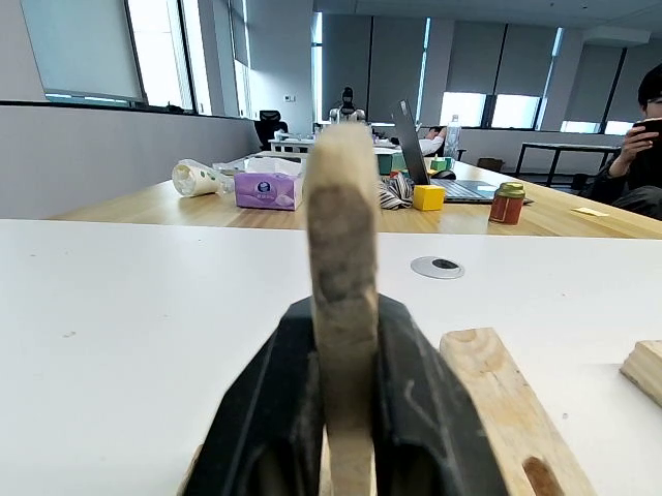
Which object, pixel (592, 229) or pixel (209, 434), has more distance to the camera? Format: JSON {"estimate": "pixel (592, 229)"}
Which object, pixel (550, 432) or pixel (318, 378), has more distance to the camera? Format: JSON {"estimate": "pixel (550, 432)"}
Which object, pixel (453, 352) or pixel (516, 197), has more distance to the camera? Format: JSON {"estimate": "pixel (516, 197)"}
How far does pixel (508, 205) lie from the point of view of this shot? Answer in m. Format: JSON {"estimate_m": 0.467}
